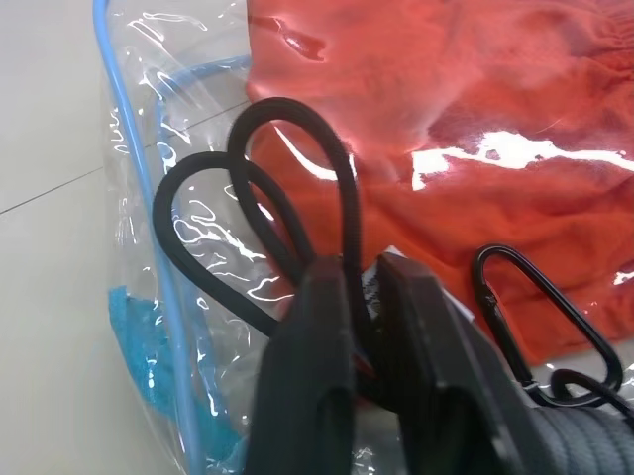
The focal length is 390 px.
closer one (pixel column 345, row 307, pixel column 409, row 207): Pixel column 345, row 307.
pixel column 432, row 153 vs pixel column 467, row 339 nearer: Pixel column 467, row 339.
pixel column 485, row 62 depth (from camera): 0.133 m.
distance from pixel column 345, row 307 to pixel column 445, row 47: 0.112 m.
estimated depth of pixel column 445, row 47: 0.136 m.
pixel column 234, row 178 camera depth: 0.108 m.
Distance (pixel column 234, row 178, pixel column 409, row 207): 0.052 m.
